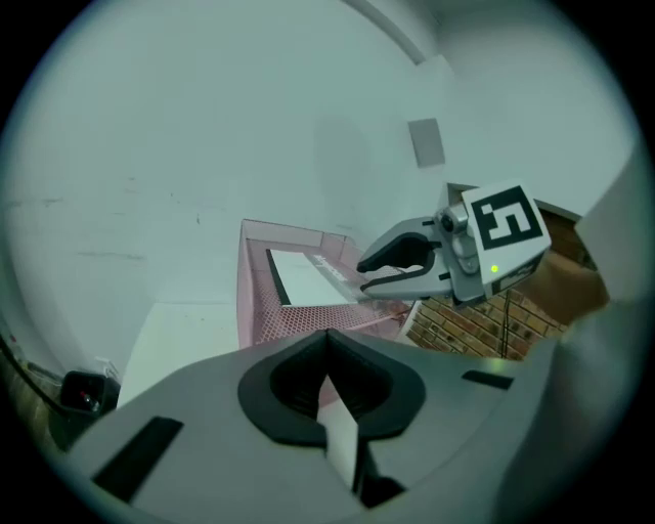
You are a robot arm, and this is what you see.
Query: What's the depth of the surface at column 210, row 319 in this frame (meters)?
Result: About 0.397 meters
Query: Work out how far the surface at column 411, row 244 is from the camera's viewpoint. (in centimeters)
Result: About 18.3 centimeters
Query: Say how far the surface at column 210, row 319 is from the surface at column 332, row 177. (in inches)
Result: About 23.5 inches
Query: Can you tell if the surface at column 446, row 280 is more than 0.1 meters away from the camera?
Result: Yes
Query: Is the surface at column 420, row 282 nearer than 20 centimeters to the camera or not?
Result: Yes
